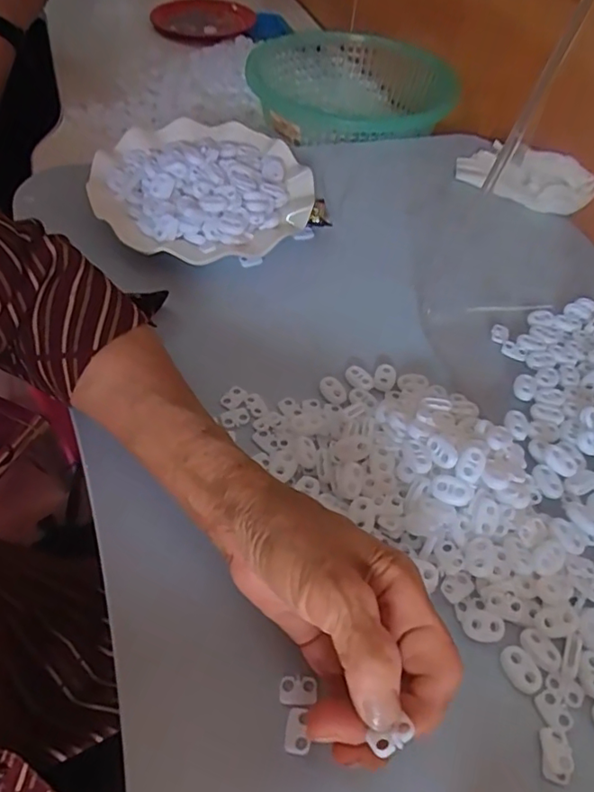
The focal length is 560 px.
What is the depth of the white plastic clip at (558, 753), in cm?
25.9
